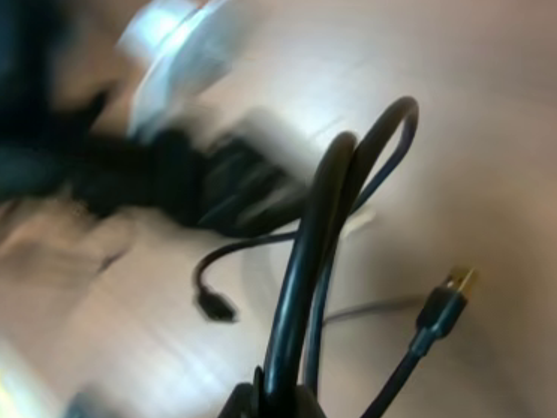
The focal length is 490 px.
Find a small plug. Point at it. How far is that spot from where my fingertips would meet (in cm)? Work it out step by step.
Where the fingertips would meet: at (274, 407), depth: about 9.5 cm
Small plug: at (211, 303), depth: about 54.0 cm
Ahead = object depth - fingertip depth = 54.0 - 9.5 = 44.5 cm
Right of the fingertips: about -7.0 cm
Down from the fingertips: about 4.7 cm
Straight-line distance = sqrt(ahead^2 + right^2 + down^2) = sqrt(44.5^2 + (-7.0)^2 + 4.7^2) = 45.3 cm
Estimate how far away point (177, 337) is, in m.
0.56
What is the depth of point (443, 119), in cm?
43.1
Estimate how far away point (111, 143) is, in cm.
24.9
